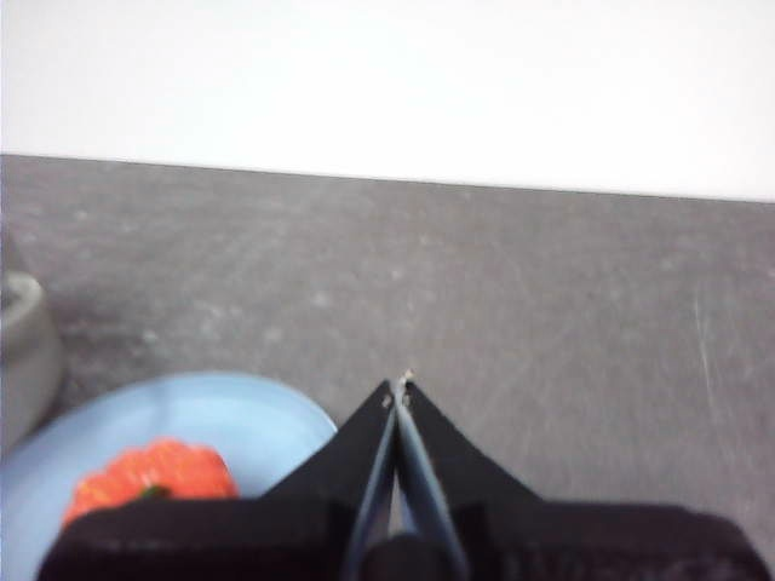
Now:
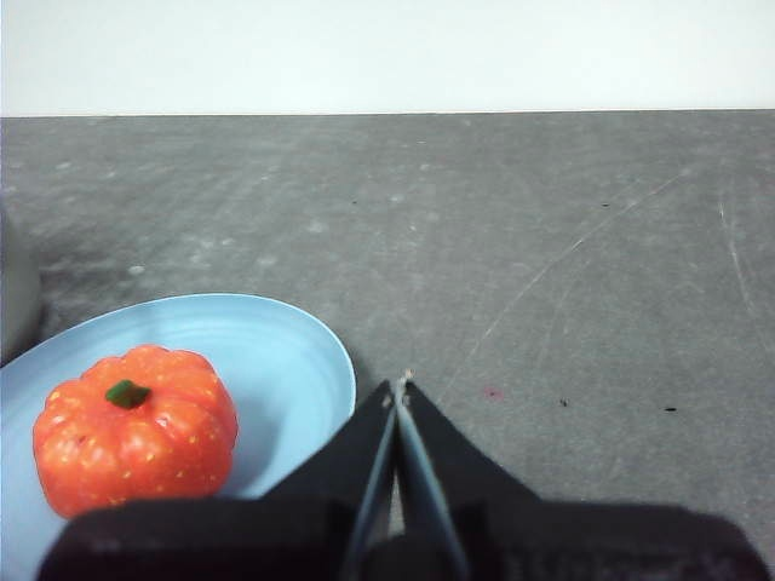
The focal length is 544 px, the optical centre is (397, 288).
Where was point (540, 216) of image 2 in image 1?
[529, 302]
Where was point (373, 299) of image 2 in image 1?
[371, 382]
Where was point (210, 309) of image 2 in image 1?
[220, 388]
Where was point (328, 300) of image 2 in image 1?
[329, 381]
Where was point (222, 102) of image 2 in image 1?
[235, 157]
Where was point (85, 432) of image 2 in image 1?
hidden
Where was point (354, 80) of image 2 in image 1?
[362, 147]
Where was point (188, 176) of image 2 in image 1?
[200, 235]
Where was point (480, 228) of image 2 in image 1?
[473, 311]
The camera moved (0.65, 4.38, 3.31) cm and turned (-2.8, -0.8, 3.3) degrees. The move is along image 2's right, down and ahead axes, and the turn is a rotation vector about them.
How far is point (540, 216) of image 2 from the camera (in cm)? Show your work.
Same point in image 1: (529, 302)
Lens distortion: small
Corrected for the turn = (529, 302) rotated by (2.8, 0.8, -3.3) degrees = (537, 268)
Parallax in y = 268 - 216 = 52 px
Pixels from centre = 268 - 288 = -20 px
Depth = (focal length * move down - pixels from centre * move ahead) / parallax = (544 * 4.38 - (-20) * 3.31) / 52 = (2382.72 - (-66.2)) / 52 = 2448.92 / 52 = 47.1 cm
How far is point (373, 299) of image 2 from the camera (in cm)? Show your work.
Same point in image 1: (371, 382)
Lens distortion: small
Corrected for the turn = (371, 382) rotated by (2.8, 0.8, -3.3) degrees = (383, 356)
Parallax in y = 356 - 299 = 57 px
Pixels from centre = 356 - 288 = 68 px
Depth = (focal length * move down - pixels from centre * move ahead) / parallax = (544 * 4.38 - 68 * 3.31) / 57 = (2382.72 - 225.08) / 57 = 2157.64 / 57 = 37.9 cm
